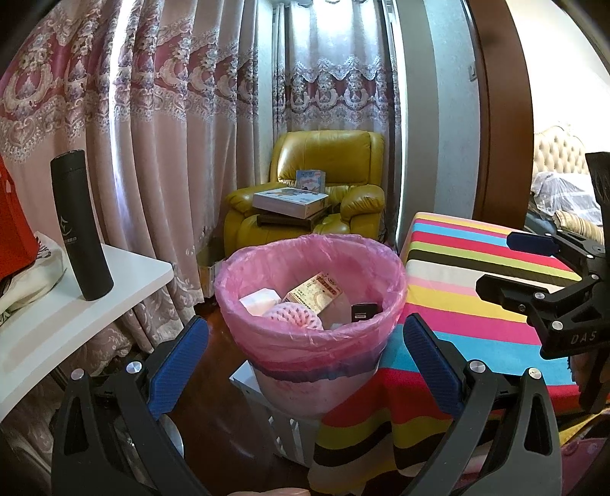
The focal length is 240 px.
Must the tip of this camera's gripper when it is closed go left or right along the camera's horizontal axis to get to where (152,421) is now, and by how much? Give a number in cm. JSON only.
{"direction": "left", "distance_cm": 4.1}

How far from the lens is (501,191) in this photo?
0.70 m

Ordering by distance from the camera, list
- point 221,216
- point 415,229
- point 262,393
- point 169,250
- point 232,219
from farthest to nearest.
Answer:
point 221,216
point 232,219
point 169,250
point 415,229
point 262,393

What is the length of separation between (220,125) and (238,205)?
1.775 feet

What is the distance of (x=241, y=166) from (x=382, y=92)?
49.06 inches

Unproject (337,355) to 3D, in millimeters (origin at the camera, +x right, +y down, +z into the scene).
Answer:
(28, 99, 207)

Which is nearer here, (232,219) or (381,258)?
(381,258)

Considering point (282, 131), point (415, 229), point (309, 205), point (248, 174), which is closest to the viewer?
point (415, 229)

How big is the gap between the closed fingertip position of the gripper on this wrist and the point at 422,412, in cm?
17.4

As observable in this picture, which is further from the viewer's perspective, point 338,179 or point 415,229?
point 338,179

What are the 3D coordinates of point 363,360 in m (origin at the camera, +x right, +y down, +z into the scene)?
(0.057, 0.110, 0.216)

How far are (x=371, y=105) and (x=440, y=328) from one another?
6.215 ft

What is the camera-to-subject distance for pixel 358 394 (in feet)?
0.71

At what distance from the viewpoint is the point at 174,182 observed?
946mm

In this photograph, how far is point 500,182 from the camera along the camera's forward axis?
683 millimetres

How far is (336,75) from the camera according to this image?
155.2 centimetres

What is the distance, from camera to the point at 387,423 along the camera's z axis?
203 mm

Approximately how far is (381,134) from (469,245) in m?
1.52

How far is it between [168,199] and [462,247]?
112.6 cm

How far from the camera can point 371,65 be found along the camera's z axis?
141.3cm

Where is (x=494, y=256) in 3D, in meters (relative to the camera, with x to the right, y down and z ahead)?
(0.397, 0.011, 0.383)

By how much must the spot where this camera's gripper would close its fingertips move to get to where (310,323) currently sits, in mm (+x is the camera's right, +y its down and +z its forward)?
(4, 49, 135)

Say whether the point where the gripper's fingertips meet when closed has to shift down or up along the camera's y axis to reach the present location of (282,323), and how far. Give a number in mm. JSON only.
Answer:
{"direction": "down", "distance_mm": 32}

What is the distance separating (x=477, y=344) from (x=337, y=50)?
216.8cm

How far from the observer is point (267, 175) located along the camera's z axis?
6.012 ft

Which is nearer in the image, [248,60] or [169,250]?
[169,250]

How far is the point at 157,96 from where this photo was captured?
2.388 ft
